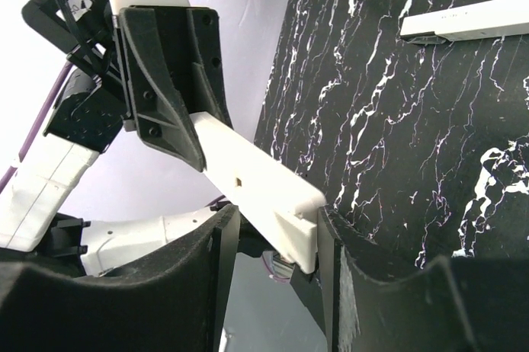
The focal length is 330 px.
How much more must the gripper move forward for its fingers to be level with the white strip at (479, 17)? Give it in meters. 0.221 m.
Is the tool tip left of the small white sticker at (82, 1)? No.
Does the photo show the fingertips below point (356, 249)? No.
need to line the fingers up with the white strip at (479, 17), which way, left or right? Right.
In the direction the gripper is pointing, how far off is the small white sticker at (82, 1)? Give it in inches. 7.9 in.
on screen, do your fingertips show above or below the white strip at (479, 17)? Below.
